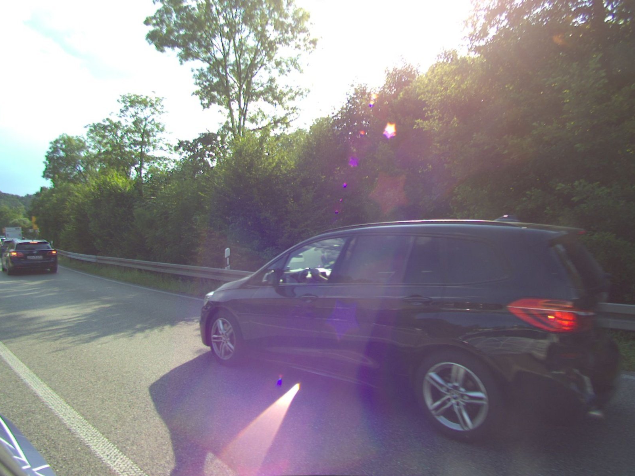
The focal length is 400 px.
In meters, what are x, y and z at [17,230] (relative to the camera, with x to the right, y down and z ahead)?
(-49.93, -1.19, 66.53)

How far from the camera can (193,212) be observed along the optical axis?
1515 cm

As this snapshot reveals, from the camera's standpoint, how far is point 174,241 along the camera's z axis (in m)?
16.0

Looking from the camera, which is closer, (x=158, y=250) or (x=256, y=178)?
(x=256, y=178)

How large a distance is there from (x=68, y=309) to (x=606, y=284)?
9782 mm

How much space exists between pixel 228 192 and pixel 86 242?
1968 cm

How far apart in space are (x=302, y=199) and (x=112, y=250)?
14.6 meters

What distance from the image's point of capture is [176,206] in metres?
15.5

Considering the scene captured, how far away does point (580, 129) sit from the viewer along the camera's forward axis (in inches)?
261

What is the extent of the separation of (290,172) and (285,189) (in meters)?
0.93

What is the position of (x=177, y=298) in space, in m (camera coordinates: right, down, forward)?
(-3.58, 1.50, 10.24)

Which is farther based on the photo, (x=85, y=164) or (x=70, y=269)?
(x=85, y=164)

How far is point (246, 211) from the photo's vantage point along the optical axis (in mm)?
12425

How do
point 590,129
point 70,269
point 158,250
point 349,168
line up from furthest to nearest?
point 70,269, point 158,250, point 349,168, point 590,129

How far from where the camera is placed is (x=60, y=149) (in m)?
48.7

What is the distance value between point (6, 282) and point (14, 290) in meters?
3.41

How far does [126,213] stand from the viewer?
804 inches

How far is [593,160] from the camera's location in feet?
23.2

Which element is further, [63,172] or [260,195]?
[63,172]

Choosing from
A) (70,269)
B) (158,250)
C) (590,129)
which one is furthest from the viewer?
(70,269)

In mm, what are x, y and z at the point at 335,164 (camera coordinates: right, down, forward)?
(669, -2621, 14538)

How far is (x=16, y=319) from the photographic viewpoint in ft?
25.2

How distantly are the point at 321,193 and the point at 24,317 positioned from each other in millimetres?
9474
